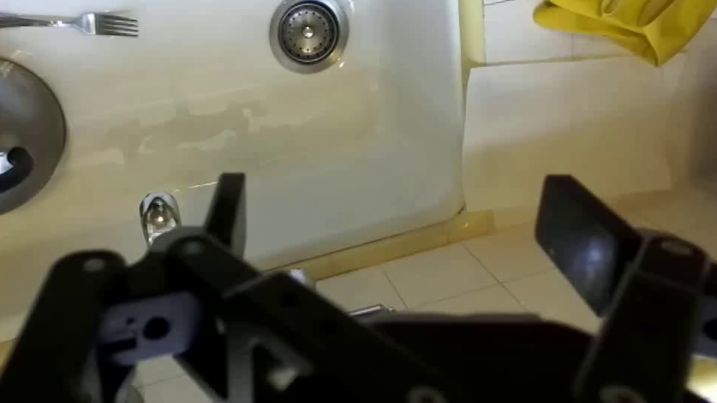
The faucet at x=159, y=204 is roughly 2.7 centimeters across.
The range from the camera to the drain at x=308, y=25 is 75.6 centimeters.
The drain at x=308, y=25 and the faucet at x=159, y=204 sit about 43.1 centimeters from each other.
